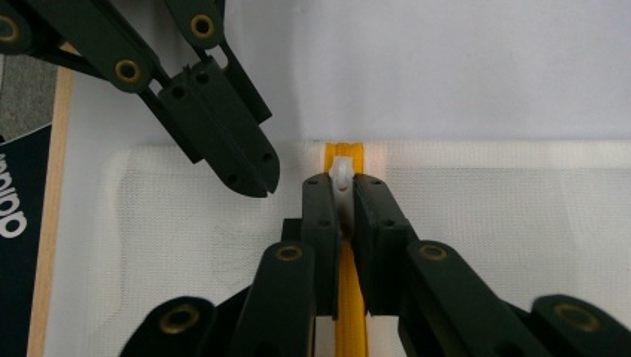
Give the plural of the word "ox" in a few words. The plural is "oxen"
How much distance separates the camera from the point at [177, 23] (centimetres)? Approximately 7.6 cm.
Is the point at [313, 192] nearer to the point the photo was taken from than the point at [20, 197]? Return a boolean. true
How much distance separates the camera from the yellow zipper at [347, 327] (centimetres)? The camera is 9.5 cm from the yellow zipper at [347, 327].
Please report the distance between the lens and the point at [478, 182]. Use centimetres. Estimated at 11.6 cm.
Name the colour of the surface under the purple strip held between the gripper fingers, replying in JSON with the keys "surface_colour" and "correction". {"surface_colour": "white", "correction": "The strip is yellow, not purple."}
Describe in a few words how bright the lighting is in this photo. Moderate and somewhat dim
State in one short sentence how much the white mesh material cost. The photo can't show what the mesh material cost.
